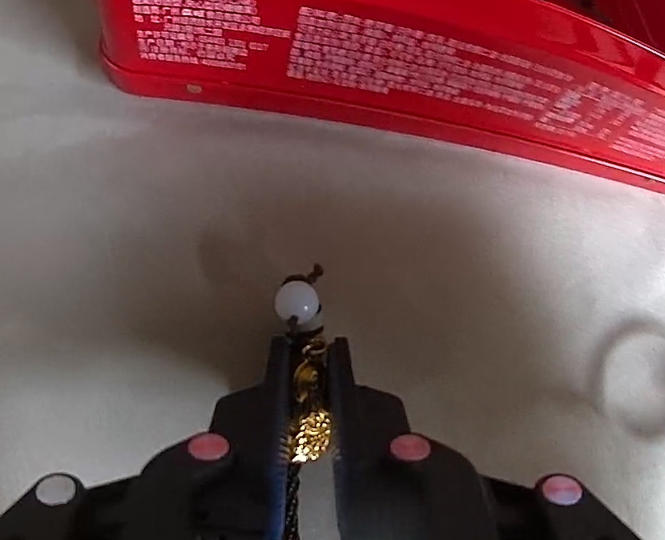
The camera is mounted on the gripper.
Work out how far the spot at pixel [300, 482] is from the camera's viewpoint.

0.121 m

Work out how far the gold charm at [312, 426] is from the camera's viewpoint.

0.109 m

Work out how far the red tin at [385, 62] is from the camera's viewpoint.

0.125 m

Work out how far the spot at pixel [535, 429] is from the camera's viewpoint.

0.139 m

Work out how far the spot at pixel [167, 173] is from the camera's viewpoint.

0.137 m

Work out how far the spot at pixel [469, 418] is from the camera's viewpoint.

0.135 m

